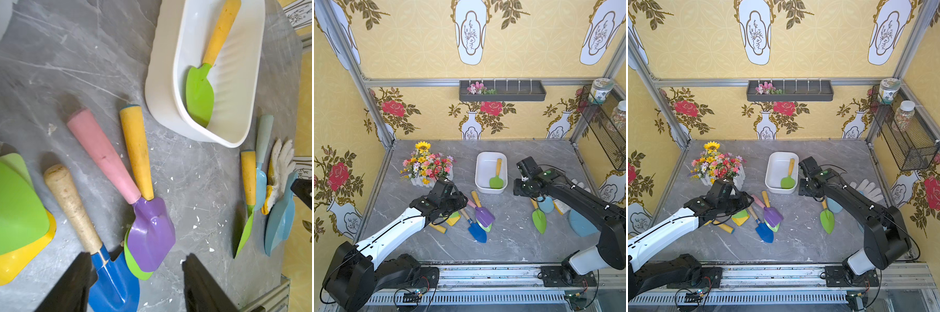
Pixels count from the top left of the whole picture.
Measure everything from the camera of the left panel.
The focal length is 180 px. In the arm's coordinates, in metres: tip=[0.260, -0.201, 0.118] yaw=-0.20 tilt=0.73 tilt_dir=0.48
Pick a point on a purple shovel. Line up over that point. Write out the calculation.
Purple shovel: at (151, 231)
Going straight down, the gripper lands at: (75, 214)
Error right in the picture ≈ 0.081 m
Error up in the picture ≈ -0.029 m
Picture right, in the arm's axes = (cos(yaw), sin(yaw)) = (cos(-0.20), sin(-0.20)) = (0.980, -0.199)
Picture up, in the arm's axes = (-sin(yaw), cos(yaw)) = (0.199, 0.980)
Move = error right × picture right + error up × picture up = 0.081 × (0.980, -0.199) + (-0.029) × (0.199, 0.980) = (0.074, -0.045) m
Target = tip + move = (0.260, -0.201) + (0.074, -0.045) = (0.334, -0.246) m
Distance to move = √(0.074² + (-0.045)²) = 0.087 m
Lined up already (within 0.02 m)? 0.087 ≥ 0.02, so no
